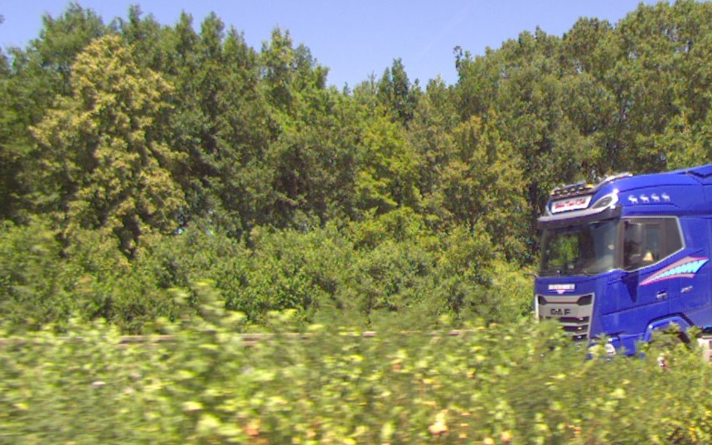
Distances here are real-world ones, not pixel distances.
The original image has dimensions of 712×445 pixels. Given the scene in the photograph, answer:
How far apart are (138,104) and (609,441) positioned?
37.5m

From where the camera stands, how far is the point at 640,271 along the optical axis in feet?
48.3

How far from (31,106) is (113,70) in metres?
7.73

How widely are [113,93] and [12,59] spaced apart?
9.59 meters

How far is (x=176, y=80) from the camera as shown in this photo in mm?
41408

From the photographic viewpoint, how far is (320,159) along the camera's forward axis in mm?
42010

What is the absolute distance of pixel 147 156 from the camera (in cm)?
3847

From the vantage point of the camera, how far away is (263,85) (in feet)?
143

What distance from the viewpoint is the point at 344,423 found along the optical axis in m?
2.74

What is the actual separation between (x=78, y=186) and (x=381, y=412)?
1417 inches

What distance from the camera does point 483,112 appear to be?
48.7 meters

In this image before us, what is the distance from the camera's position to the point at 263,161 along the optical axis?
39537 mm

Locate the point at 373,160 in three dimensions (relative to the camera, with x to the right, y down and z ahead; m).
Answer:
(1.18, -3.56, 50.07)

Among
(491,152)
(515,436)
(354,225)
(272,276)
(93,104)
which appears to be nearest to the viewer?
(515,436)

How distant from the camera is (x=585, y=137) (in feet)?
188

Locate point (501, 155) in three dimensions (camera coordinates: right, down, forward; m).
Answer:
(8.52, -3.76, 46.86)

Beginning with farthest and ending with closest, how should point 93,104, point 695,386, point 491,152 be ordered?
point 491,152 → point 93,104 → point 695,386

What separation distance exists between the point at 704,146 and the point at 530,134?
435 inches

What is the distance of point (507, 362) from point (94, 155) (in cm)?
3709

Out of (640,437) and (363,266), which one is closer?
(640,437)

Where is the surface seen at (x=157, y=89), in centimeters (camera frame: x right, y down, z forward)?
(-894, -586, 4004)

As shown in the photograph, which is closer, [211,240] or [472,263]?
[211,240]
